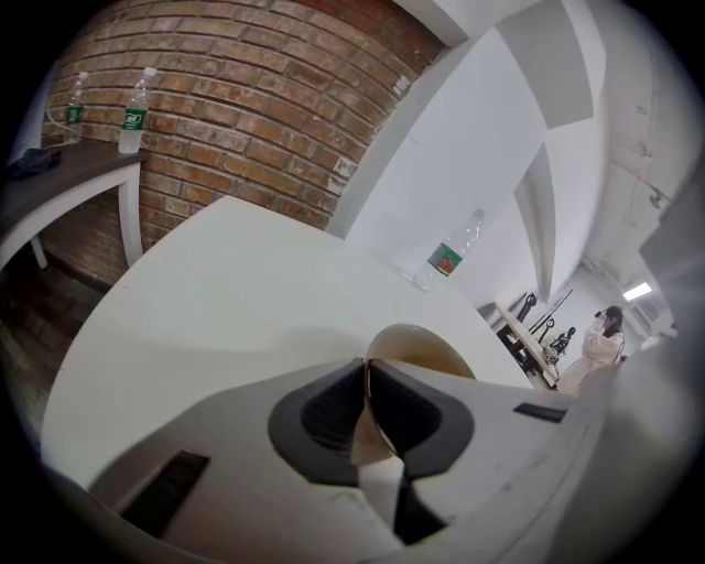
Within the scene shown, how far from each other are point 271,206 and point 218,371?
0.480m

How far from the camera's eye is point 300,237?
27.3cm

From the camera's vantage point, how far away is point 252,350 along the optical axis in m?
0.105

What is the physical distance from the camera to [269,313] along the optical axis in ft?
0.449

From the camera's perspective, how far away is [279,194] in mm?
422

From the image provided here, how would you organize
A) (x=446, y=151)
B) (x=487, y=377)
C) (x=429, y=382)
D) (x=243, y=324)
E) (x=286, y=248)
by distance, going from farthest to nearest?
1. (x=446, y=151)
2. (x=487, y=377)
3. (x=286, y=248)
4. (x=243, y=324)
5. (x=429, y=382)

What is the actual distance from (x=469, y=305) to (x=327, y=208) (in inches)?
23.60

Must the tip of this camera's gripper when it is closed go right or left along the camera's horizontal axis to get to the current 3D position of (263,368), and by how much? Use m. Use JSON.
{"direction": "left", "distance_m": 0.077}

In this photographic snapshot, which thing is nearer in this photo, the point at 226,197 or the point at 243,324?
the point at 243,324

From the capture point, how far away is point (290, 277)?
0.187 meters

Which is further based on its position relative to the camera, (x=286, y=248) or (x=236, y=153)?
(x=236, y=153)

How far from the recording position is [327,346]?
147 mm

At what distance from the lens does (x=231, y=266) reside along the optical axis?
14.7 centimetres

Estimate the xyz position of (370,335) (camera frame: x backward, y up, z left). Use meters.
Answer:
(-0.190, -0.068, -0.013)

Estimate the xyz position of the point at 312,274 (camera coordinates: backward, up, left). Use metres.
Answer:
(-0.215, 0.005, 0.063)

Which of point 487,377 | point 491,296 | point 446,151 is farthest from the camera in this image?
point 491,296

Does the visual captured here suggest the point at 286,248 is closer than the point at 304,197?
Yes

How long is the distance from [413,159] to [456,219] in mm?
215

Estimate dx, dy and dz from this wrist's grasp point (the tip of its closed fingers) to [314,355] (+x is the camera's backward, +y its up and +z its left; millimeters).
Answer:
(-23, -13, 47)

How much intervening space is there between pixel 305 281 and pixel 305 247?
0.083m

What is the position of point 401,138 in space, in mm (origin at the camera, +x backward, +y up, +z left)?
(-275, 288, -86)

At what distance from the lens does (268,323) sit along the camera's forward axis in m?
0.129

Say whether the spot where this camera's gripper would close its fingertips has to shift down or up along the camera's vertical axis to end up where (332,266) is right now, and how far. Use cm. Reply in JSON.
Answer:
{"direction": "up", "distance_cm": 7.3}

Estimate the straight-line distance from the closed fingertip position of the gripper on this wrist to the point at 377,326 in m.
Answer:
0.099

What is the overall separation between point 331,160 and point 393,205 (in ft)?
0.780

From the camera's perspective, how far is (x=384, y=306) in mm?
251

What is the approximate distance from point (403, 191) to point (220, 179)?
0.487m
